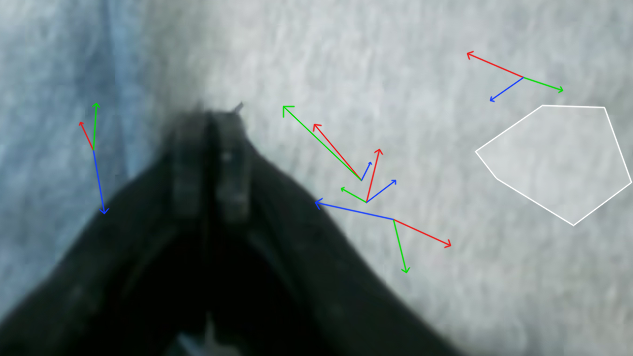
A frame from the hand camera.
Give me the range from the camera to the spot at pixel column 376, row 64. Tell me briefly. Around 0.127 meters.
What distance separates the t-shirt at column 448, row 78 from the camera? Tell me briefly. Roughly 0.130 meters.
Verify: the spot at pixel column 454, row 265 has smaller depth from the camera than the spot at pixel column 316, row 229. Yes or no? no
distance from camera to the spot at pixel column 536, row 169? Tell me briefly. Around 0.135 meters.
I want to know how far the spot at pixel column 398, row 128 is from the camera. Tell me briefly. Around 0.128 meters.
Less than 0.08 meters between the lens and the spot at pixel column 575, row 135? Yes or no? no
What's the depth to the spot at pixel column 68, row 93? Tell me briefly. Approximately 0.114 meters.
